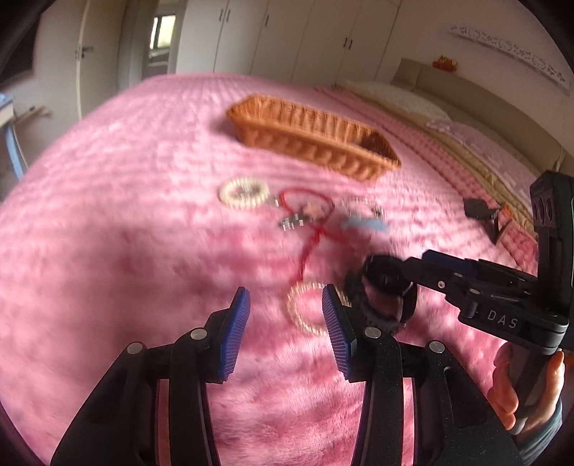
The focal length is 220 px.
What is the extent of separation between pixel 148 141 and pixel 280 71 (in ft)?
6.582

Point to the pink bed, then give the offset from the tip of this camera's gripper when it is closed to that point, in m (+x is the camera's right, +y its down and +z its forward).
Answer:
(144, 251), offset (-0.120, -0.023, 0.027)

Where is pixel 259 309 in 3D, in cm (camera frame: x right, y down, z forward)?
(-2.0, 5.2, 15.2)

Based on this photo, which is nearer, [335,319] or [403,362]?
[403,362]

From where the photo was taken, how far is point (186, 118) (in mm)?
381

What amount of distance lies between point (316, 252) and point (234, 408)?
0.152m

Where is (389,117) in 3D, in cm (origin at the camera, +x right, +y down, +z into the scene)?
(52.3, -61.1, 92.1)

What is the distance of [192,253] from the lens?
0.560 ft

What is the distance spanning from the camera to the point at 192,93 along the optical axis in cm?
56.4

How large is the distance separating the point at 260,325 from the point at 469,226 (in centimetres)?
50.2

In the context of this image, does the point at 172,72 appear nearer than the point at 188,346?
No

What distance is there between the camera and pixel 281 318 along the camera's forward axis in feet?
0.498

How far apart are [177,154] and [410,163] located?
0.585 meters

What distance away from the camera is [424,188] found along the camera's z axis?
0.435 m

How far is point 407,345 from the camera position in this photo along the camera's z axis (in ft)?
0.219

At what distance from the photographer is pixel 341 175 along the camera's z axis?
34.5 cm

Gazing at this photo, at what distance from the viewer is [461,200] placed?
0.499 metres

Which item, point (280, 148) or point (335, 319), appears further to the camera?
point (280, 148)
